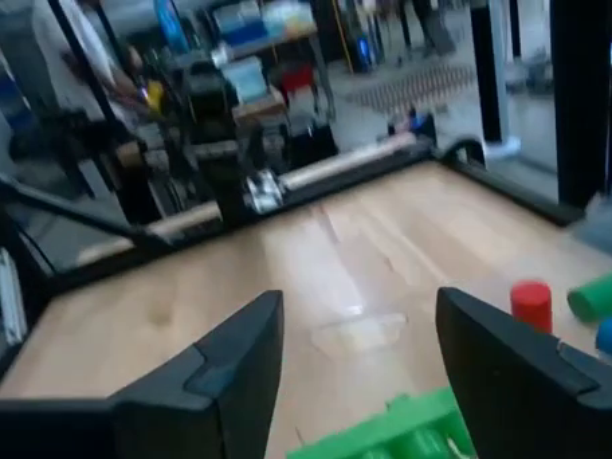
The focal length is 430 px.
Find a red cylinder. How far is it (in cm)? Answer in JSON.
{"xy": [529, 293], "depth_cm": 32.5}
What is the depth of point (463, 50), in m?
4.12
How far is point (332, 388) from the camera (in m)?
0.39
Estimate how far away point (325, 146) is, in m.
2.24
